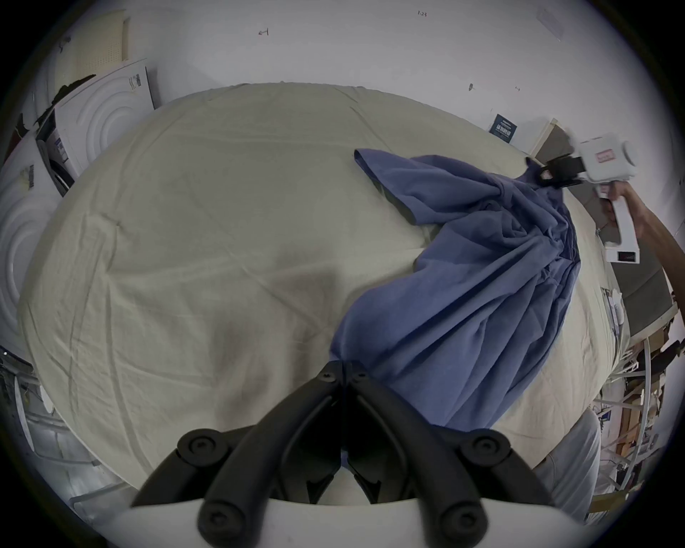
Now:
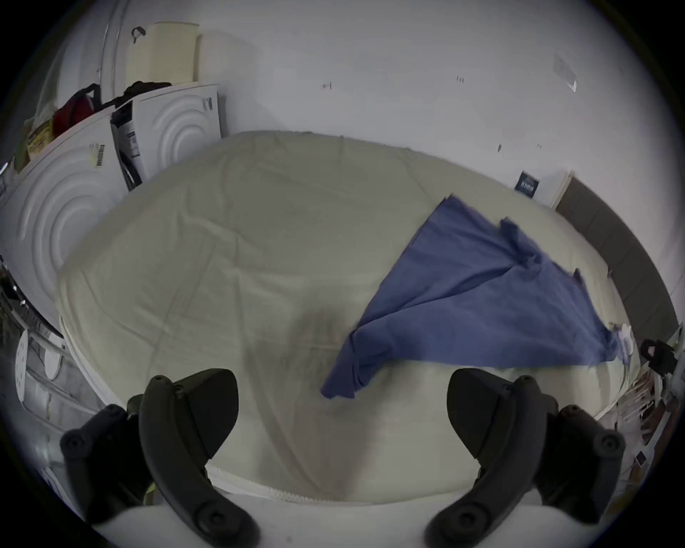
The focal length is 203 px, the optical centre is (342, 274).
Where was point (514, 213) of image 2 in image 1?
[486, 153]
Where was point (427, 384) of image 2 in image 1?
hidden
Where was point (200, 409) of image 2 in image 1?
on the gripper
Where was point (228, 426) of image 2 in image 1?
on the gripper
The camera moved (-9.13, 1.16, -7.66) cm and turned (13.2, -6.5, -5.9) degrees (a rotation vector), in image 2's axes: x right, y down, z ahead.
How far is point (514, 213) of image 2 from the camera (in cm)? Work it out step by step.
In image 1: (486, 153)
Lens distortion: too large to triangulate
Estimated depth ≈ 40.2 cm
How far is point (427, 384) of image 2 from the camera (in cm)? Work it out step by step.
In image 1: hidden, so can't triangulate
Estimated depth ≈ 15.0 cm
